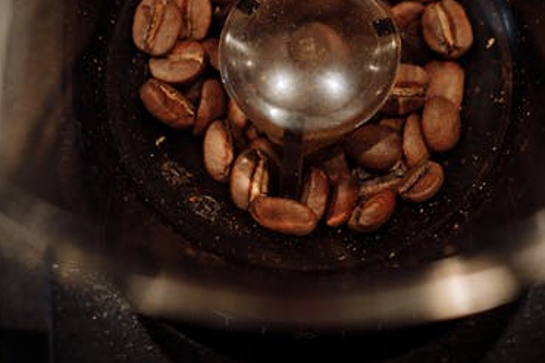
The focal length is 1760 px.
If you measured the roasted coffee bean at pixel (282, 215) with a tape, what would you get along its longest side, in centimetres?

It's about 1.1 centimetres long.

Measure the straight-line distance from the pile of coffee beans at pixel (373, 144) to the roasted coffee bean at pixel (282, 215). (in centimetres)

2.4 centimetres or so.

